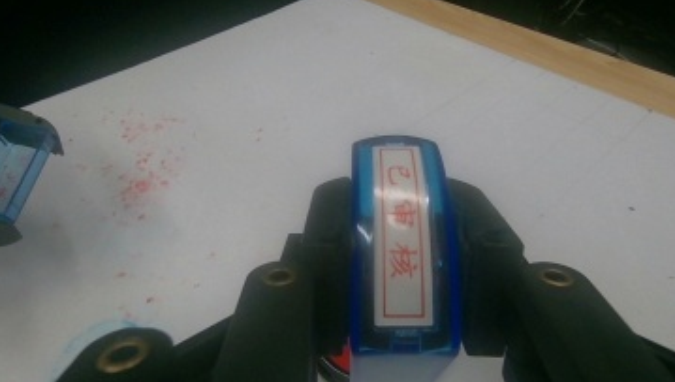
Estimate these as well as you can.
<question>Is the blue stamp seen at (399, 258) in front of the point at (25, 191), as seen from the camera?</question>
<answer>Yes.</answer>
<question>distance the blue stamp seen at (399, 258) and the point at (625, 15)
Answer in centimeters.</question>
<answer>About 186.7 cm.</answer>
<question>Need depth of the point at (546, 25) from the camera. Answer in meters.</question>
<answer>About 1.569 m.</answer>
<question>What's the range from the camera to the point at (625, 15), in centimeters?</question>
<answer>About 147.0 cm.</answer>
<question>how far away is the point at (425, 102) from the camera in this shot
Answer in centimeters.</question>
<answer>About 33.6 cm.</answer>
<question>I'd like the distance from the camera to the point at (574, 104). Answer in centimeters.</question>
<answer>About 31.6 cm.</answer>
